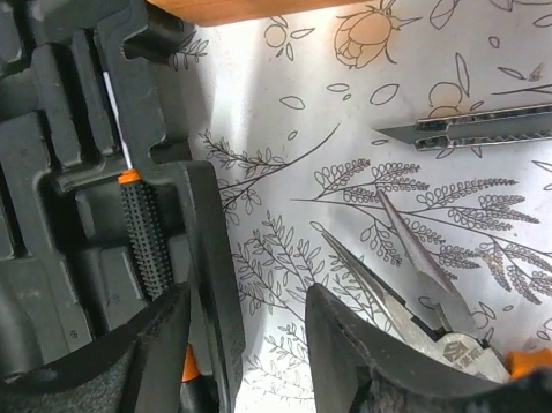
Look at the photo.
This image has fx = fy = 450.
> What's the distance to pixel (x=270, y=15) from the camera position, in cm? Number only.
15.8
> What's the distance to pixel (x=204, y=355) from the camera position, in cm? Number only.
15.7
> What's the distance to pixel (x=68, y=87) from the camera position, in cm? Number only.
15.9
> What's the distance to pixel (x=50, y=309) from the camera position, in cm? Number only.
18.0
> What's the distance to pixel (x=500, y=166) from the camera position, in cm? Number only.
14.6
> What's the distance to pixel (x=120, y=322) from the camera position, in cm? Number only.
16.6
